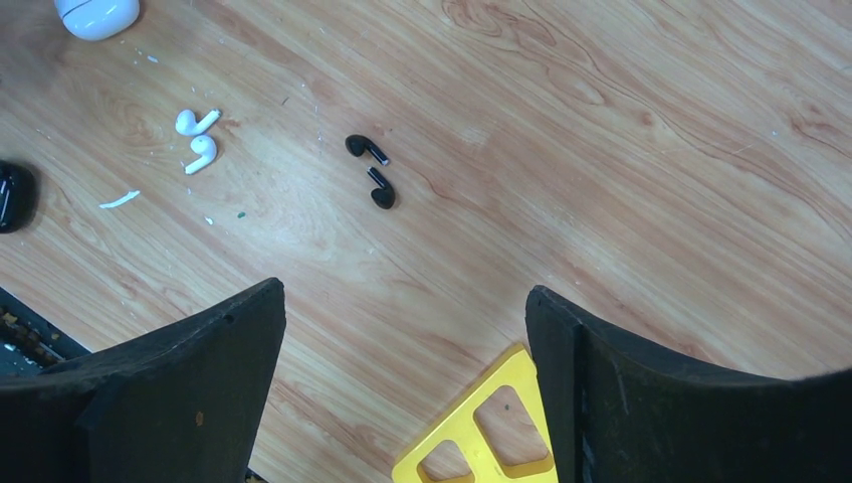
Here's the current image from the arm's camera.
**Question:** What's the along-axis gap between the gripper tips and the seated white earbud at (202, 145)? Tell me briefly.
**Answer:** Roughly 16.5 centimeters.

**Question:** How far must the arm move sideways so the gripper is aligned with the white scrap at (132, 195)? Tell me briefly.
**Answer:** 21.1 centimeters to the left, approximately.

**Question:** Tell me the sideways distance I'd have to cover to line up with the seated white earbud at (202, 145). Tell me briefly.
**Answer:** That's 15.1 centimeters to the left.

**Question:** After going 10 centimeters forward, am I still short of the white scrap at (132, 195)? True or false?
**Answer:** true

